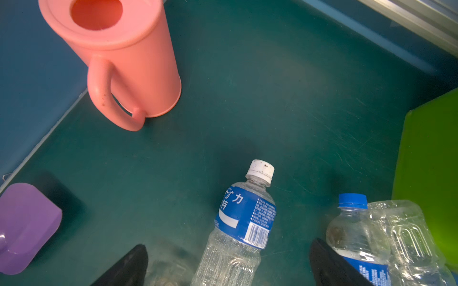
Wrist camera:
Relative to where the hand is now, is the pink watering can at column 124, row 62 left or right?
left
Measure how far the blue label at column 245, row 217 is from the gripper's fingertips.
2.9 inches
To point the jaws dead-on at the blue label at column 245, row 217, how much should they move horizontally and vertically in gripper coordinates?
right: 0.8 inches, down: 1.6 inches
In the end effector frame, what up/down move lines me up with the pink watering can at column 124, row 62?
up: 3.6 inches
